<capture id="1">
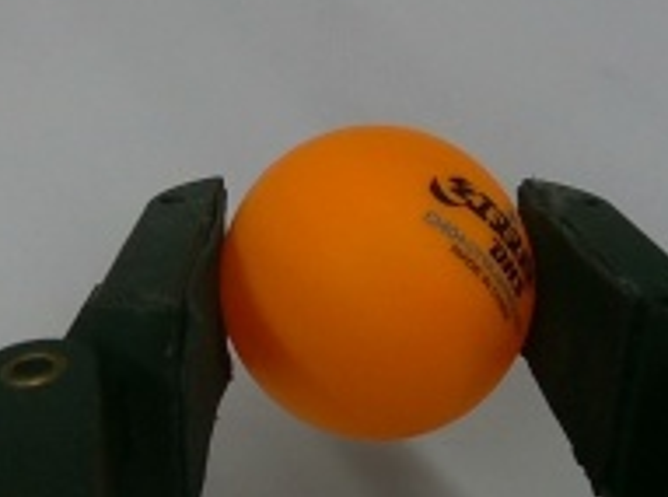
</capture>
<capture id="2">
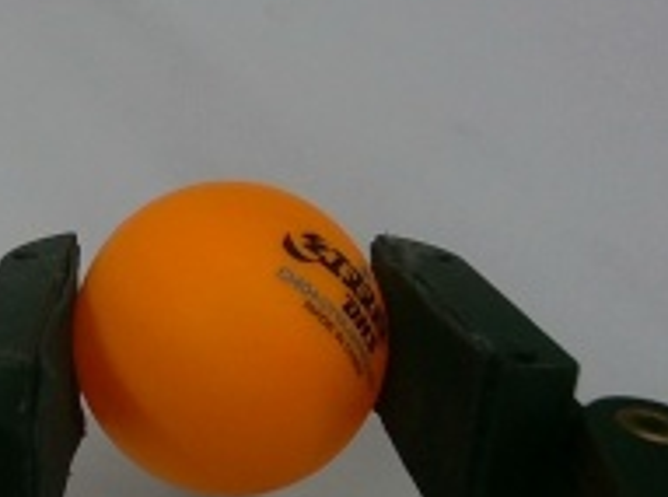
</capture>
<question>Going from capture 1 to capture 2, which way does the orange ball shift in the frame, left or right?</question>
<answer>left</answer>
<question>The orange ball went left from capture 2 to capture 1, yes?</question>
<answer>no</answer>
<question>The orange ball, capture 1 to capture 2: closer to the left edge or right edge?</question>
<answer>left edge</answer>
